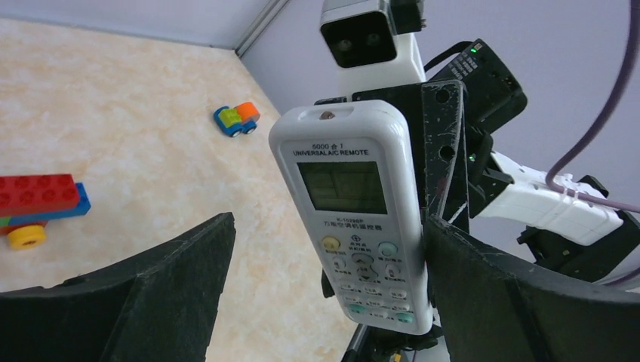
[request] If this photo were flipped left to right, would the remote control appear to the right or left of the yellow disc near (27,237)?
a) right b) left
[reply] b
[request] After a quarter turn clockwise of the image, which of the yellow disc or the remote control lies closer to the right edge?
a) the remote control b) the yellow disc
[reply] a
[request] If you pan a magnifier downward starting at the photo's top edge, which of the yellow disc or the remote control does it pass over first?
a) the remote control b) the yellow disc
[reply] a
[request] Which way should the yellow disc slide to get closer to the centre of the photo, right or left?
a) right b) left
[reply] a
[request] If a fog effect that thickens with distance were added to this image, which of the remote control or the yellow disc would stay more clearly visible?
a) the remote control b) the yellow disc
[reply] a
